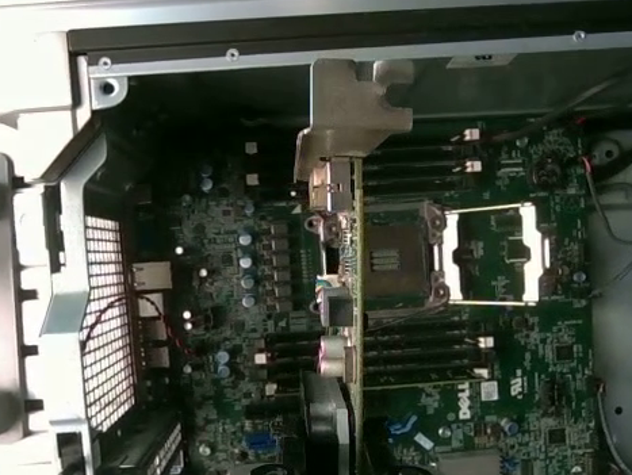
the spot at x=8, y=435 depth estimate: 358 millimetres
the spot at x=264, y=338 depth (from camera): 341 millimetres
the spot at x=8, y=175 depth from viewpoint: 368 millimetres
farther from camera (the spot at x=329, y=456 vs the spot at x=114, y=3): the spot at x=114, y=3
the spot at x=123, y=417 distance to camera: 294 millimetres
